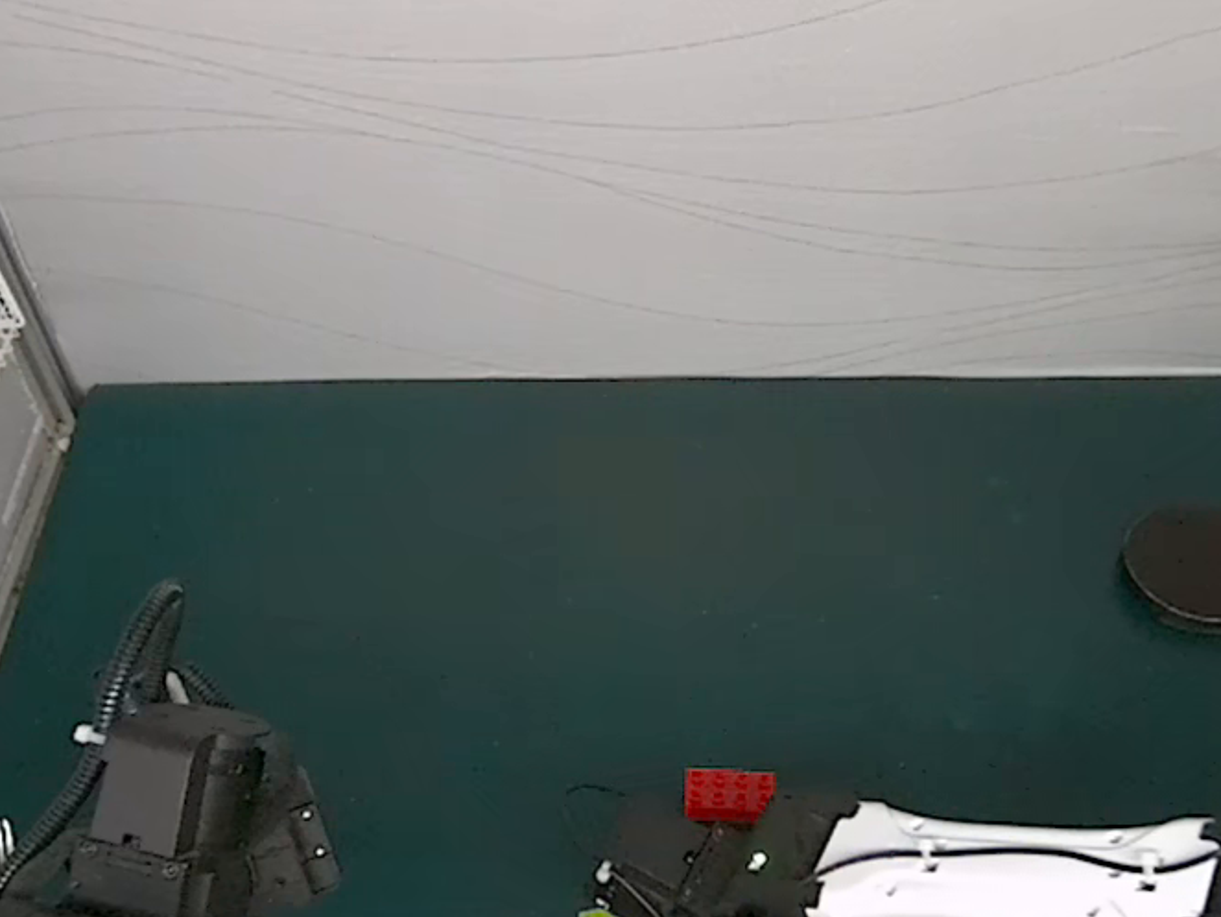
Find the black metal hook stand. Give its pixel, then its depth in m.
(1214, 565), 1.100 m
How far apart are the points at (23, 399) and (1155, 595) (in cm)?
100.4
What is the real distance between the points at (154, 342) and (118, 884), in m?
0.766
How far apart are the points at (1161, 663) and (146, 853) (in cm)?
79.4
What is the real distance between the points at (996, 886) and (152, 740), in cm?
35.1
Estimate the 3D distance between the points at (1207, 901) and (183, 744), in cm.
40.3
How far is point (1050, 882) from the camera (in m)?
0.538
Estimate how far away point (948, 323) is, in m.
1.224
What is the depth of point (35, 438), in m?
1.242
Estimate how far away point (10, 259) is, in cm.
113.0
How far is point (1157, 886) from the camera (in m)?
0.509
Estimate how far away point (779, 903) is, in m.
0.612
